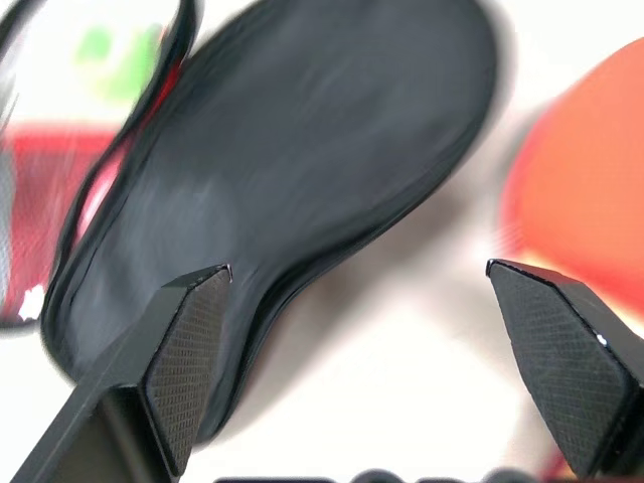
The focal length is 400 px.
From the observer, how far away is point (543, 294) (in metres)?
0.080

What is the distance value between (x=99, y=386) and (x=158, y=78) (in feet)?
0.723

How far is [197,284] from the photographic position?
3.28 inches

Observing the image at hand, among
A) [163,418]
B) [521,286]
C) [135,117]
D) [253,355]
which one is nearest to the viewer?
[163,418]

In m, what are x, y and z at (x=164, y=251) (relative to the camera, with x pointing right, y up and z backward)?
(-0.076, -0.005, -0.197)

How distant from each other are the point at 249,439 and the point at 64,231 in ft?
0.490

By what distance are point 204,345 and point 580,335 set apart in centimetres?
7.2

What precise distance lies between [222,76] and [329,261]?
0.128 metres

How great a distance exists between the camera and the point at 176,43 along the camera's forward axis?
0.241 meters

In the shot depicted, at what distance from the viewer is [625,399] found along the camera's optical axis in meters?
0.060

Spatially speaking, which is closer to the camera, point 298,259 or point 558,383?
point 558,383

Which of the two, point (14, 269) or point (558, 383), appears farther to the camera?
point (14, 269)

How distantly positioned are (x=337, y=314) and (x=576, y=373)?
112 millimetres

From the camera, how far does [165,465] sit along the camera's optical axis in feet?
0.218

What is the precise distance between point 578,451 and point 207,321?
7.5 centimetres

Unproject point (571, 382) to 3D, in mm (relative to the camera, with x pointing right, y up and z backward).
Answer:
(46, -26, -71)

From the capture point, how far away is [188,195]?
0.204 m

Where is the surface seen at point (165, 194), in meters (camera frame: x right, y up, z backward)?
(-0.079, 0.024, -0.207)

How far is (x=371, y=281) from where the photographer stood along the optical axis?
6.94 inches

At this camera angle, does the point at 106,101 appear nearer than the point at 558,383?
No

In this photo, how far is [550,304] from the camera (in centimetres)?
7.8

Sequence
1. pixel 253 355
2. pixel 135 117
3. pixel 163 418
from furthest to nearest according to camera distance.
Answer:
pixel 135 117 > pixel 253 355 > pixel 163 418

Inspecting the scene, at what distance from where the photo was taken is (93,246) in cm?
20.6
